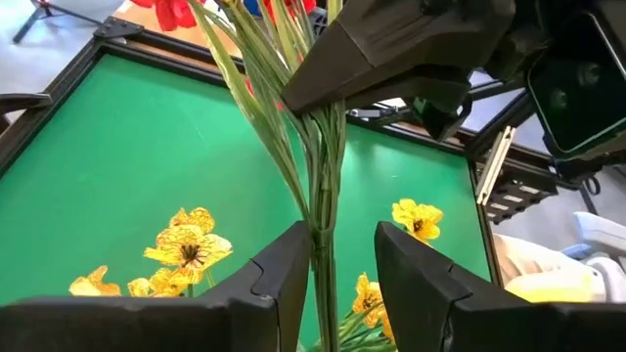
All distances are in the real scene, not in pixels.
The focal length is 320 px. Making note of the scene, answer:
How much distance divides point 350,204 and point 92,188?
37.0cm

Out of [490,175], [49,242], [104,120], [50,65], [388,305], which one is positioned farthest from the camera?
[50,65]

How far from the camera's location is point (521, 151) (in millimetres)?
700

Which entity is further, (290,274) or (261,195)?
(261,195)

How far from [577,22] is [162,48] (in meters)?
0.63

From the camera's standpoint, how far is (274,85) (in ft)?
0.38

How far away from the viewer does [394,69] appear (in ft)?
0.37

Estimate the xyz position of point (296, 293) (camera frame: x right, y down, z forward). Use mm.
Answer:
(-5, 28, 78)

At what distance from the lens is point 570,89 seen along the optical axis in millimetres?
115

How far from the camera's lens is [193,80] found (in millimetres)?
567

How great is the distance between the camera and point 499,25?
0.339ft

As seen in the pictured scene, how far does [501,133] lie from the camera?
59.9cm

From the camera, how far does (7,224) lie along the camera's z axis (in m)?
0.37

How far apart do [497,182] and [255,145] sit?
54.4 cm

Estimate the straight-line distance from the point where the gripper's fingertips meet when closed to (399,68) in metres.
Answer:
0.06

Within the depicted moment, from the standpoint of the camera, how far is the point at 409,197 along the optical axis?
564 millimetres

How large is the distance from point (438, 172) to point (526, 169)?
228 millimetres

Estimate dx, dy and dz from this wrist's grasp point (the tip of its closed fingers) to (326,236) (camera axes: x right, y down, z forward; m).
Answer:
(-0.007, 0.001, 0.003)

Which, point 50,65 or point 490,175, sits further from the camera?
point 50,65

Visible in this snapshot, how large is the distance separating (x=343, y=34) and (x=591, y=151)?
0.10 meters

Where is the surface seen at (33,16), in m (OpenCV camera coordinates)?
(-1.449, -0.838, 1.616)

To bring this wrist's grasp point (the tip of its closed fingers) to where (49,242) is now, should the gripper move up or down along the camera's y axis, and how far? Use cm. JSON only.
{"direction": "down", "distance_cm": 5.6}

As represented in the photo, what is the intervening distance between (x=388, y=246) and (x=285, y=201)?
1.343ft

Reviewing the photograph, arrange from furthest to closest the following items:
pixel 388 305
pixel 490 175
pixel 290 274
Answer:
pixel 490 175, pixel 388 305, pixel 290 274

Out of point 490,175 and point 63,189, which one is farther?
point 490,175

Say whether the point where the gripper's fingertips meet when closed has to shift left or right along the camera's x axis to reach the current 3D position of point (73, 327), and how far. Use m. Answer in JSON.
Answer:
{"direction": "left", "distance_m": 0.038}

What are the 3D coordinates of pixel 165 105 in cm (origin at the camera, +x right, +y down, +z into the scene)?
(-24.9, -12.3, 52.2)
